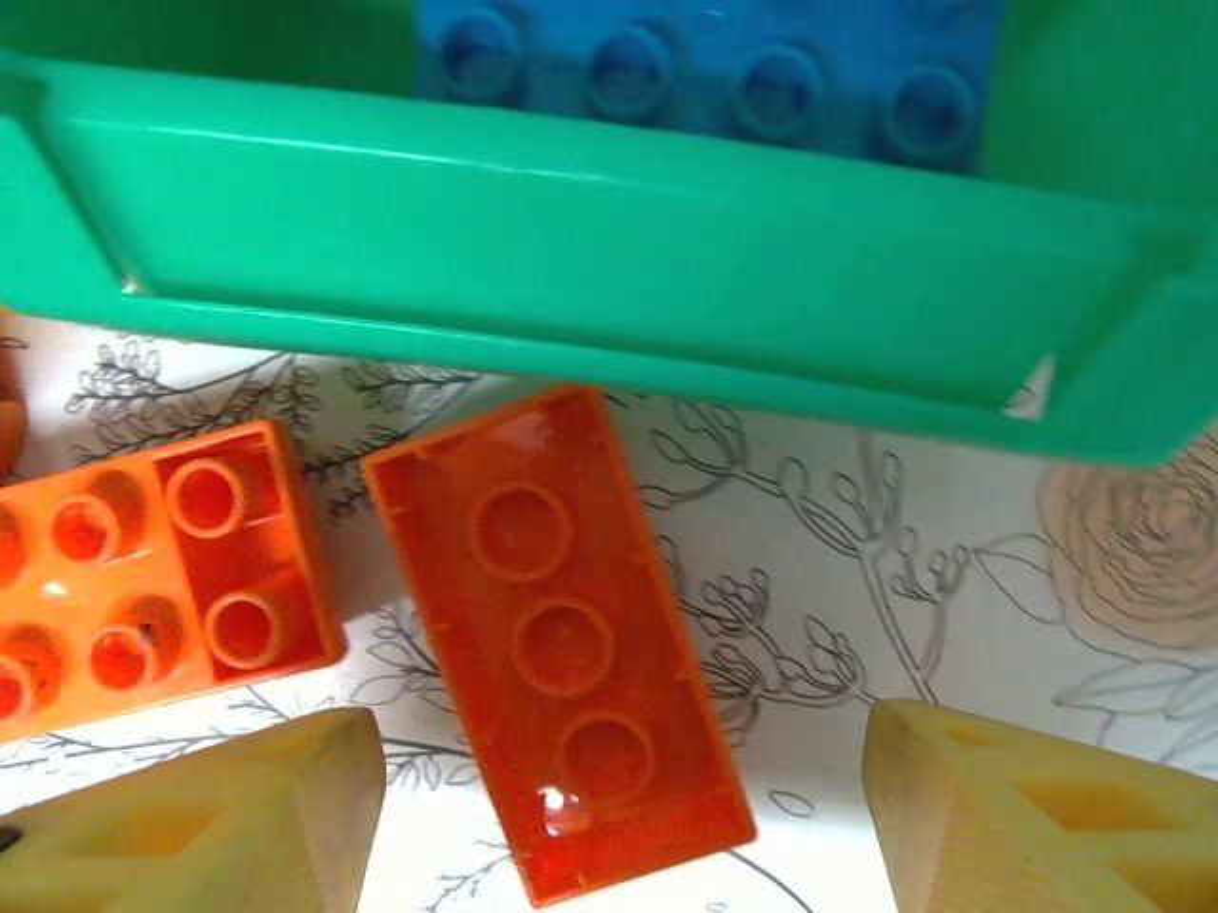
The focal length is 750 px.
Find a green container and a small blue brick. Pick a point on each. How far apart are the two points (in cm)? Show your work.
Green container: pixel (225, 172), depth: about 6.1 cm
Small blue brick: pixel (882, 80), depth: about 8.1 cm
Gap across the image: about 6.4 cm
Depth gap = 8.1 - 6.1 = 2.0 cm
Distance = sqrt(gap across the image^2 + depth gap^2) = sqrt(6.4^2 + 2.0^2) = 6.7 cm
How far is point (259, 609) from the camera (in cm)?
9.1
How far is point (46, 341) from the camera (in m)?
0.109
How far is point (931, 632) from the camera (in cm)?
10.6
